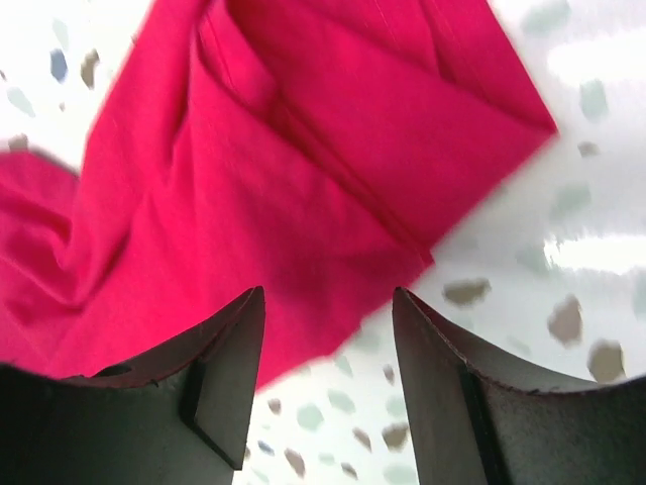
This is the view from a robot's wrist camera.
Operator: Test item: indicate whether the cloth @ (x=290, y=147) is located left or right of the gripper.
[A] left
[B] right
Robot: [A] left
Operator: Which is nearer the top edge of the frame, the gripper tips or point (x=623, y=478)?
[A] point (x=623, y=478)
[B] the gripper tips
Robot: [B] the gripper tips
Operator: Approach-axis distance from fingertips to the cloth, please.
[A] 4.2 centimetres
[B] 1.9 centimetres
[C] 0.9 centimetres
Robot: [A] 4.2 centimetres
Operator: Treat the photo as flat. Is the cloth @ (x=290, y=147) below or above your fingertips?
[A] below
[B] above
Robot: [B] above
